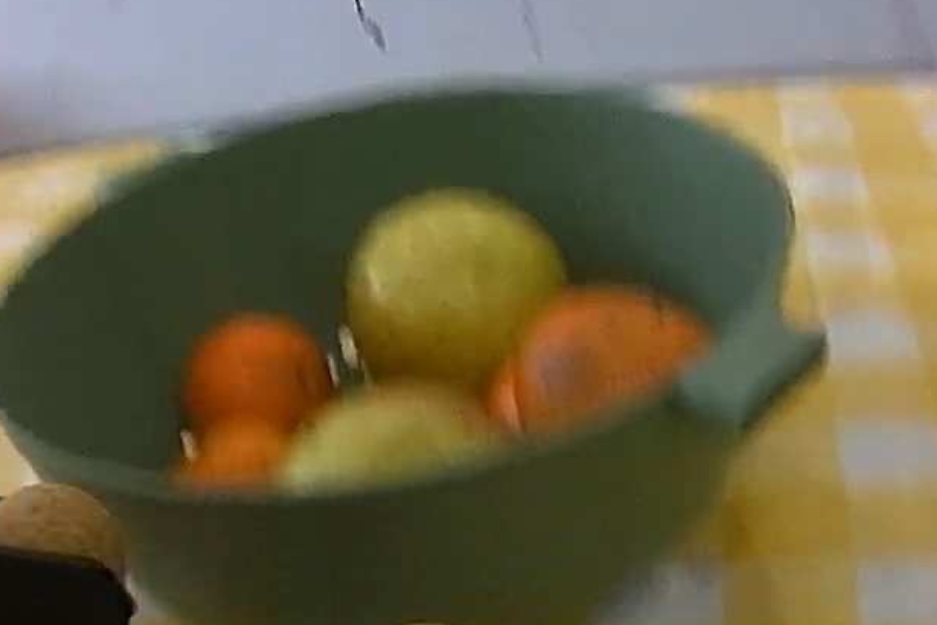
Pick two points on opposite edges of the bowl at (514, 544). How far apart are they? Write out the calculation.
Actual size ≈ 14.9 cm
Opposite edges: (35, 470), (780, 304)
Size in pixels = √((780 - 35)² + (470 - 304)²) = 763 px
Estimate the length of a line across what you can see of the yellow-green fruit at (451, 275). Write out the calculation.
Actual size ≈ 6.1 cm
Opposite edges: (372, 376), (508, 204)
Size in pixels = √((508 - 372)² + (376 - 204)²) = 219 px
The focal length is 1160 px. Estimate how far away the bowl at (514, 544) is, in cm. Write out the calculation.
Distance from the camera = focal length × actual size / size in pixels = 1160 × 14.9 / 763 = 22.7 cm
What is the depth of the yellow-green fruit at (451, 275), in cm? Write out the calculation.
Distance from the camera = focal length × actual size / size in pixels = 1160 × 6.1 / 219 = 32.3 cm
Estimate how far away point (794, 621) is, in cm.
25.5
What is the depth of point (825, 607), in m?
0.26
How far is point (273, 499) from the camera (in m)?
0.19
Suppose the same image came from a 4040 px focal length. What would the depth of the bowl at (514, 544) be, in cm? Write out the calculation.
Distance from the camera = focal length × actual size / size in pixels = 4040 × 14.9 / 763 = 78.9 cm
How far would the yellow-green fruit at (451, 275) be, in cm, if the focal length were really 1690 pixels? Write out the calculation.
Distance from the camera = focal length × actual size / size in pixels = 1690 × 6.1 / 219 = 47.1 cm
